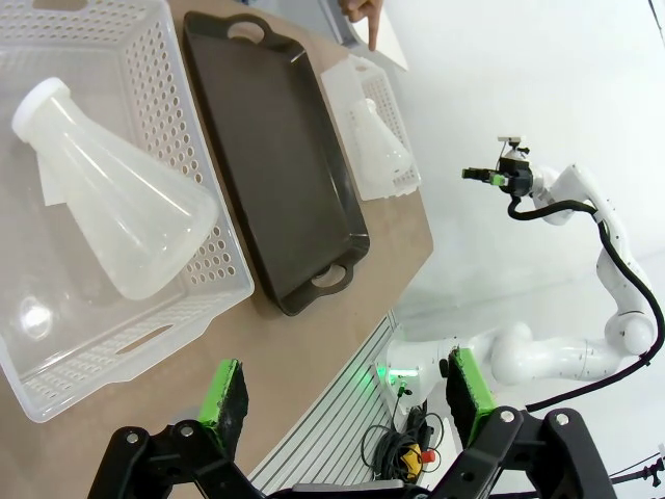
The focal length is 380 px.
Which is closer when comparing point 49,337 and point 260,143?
point 49,337

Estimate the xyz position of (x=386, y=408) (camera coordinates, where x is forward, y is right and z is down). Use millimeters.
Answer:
(971, 147, 421)

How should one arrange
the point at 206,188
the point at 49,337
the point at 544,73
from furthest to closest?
1. the point at 544,73
2. the point at 206,188
3. the point at 49,337

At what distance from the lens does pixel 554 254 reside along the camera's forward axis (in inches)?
57.90

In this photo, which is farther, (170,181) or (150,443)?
(170,181)

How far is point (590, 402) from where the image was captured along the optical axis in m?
1.502

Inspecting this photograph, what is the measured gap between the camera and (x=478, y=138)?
57.48 inches

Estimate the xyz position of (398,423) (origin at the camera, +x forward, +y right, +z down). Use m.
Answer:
(1.002, 0.191, 0.487)

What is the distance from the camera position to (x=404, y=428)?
1.041m

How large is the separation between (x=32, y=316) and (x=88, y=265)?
6.5 centimetres

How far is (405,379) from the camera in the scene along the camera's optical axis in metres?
0.969

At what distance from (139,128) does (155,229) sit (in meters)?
0.143

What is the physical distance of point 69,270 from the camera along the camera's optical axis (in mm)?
238

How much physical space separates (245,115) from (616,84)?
152.3cm

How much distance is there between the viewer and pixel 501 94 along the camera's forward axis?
4.436 feet

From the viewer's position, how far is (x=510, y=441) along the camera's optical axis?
8.3 centimetres

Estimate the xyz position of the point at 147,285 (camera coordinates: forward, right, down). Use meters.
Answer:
(0.235, -0.126, 0.021)

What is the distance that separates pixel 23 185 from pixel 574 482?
1.123 ft

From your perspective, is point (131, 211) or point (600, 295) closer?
point (131, 211)

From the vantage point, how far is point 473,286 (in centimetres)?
166.4

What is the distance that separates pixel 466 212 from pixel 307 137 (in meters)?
1.178

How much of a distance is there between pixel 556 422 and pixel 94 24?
0.404 metres

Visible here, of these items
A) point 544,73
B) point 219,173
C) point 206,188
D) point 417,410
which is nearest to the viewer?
point 206,188
